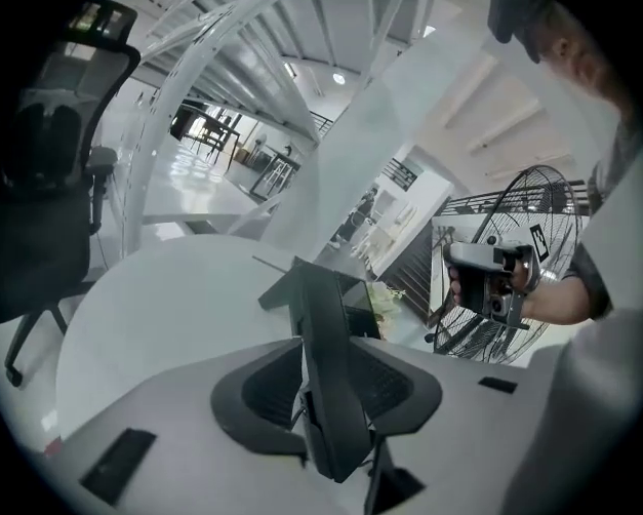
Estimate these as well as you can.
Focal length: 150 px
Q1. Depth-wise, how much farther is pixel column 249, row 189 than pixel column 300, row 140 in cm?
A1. 171.5

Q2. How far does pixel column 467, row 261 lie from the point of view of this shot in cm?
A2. 14.8

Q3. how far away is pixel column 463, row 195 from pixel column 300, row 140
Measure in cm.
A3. 666.6

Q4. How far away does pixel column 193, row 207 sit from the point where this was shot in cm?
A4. 37.0

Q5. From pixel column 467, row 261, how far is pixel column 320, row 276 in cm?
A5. 18.0

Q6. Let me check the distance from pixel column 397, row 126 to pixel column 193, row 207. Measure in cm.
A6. 70.7

